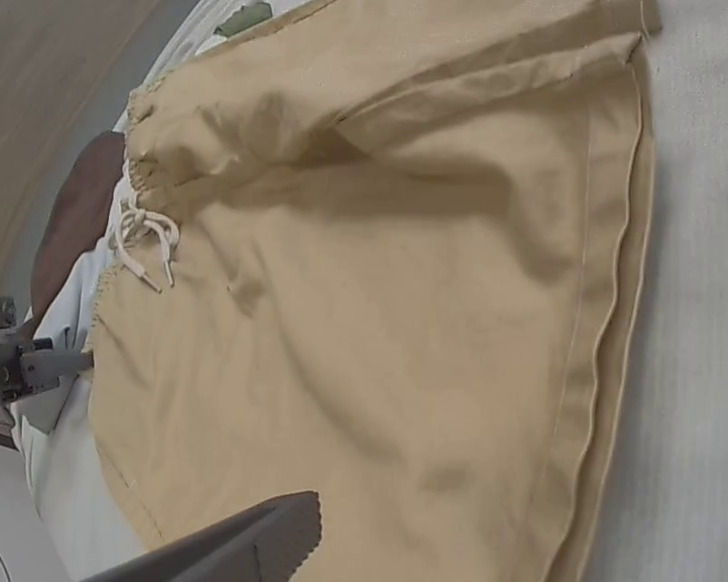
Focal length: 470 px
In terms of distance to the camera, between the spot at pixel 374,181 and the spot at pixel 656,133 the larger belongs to the spot at pixel 374,181.
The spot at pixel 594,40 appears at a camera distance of 15.1 cm.
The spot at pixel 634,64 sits 11.4 cm from the camera.
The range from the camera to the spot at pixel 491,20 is 19.8 cm.
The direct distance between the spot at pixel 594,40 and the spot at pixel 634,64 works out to 4.7 cm.
